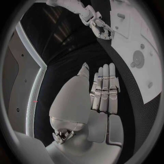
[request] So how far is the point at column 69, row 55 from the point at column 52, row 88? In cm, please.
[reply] About 90.7 cm, straight-line.
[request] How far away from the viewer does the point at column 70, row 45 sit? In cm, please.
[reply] Its depth is about 125.0 cm.
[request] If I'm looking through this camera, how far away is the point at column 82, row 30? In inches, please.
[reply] Approximately 38.9 in.
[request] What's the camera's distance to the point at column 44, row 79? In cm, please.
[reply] Estimated at 120.9 cm.
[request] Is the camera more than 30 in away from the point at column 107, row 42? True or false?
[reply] false
